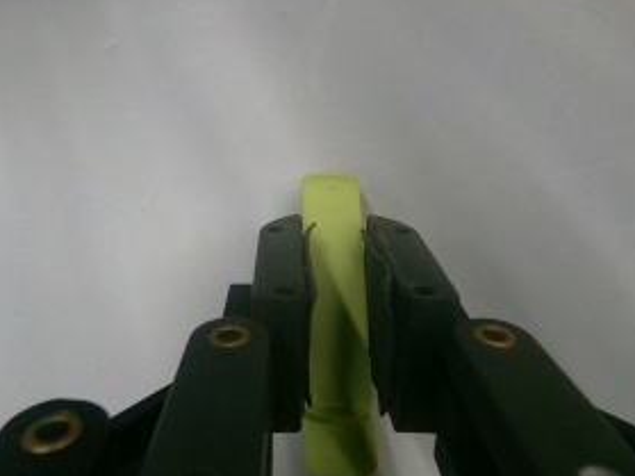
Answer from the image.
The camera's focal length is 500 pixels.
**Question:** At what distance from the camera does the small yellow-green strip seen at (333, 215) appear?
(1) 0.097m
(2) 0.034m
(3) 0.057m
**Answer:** 1

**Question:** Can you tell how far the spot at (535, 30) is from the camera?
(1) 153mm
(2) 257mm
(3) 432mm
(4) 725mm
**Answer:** 1

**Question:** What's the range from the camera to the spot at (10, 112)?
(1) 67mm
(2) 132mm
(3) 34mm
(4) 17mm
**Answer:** 2

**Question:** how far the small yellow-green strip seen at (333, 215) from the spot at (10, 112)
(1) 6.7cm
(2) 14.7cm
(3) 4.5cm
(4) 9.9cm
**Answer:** 4

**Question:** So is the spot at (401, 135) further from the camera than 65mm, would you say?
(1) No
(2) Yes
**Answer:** 2

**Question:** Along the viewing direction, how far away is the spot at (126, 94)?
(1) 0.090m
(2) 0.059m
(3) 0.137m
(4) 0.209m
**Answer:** 3

